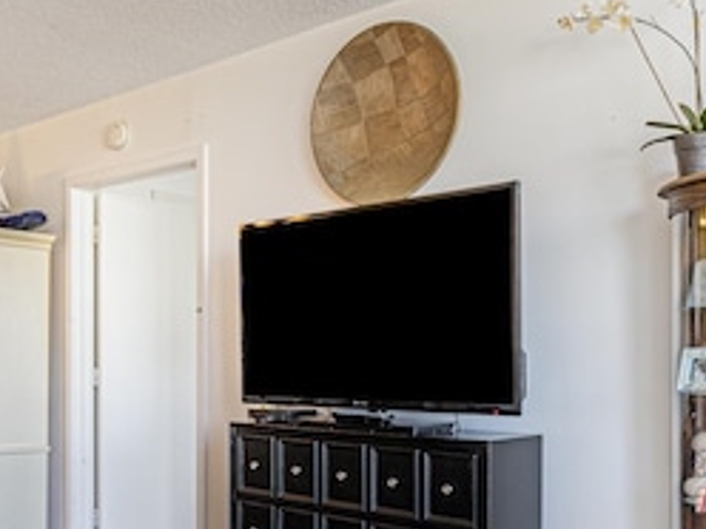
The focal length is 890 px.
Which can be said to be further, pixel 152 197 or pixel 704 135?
pixel 152 197

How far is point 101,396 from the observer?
15.3 ft

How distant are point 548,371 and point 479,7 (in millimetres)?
1270

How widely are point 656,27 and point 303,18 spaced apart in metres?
1.30

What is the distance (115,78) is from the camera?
13.6ft

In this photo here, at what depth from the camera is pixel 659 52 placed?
287 centimetres

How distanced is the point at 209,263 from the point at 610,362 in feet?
5.91

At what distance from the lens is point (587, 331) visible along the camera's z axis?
9.63ft

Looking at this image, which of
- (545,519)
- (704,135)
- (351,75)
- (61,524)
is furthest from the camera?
(61,524)

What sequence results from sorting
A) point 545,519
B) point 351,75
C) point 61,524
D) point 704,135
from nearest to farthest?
point 704,135 < point 545,519 < point 351,75 < point 61,524

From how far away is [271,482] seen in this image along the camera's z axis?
3.18 meters

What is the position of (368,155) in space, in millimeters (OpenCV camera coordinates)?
(40, -408, 3471)

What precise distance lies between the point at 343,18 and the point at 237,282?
3.79 ft

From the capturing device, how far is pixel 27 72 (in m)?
3.97

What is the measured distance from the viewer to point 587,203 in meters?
2.97

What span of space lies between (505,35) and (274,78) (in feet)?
3.42

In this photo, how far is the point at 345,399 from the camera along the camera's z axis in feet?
10.4

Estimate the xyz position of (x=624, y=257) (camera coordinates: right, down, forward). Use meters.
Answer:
(0.81, -0.01, 2.89)

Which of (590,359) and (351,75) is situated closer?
(590,359)

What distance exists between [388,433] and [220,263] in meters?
1.35

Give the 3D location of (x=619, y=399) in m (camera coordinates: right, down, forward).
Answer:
(0.79, 0.42, 2.87)

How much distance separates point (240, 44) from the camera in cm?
378
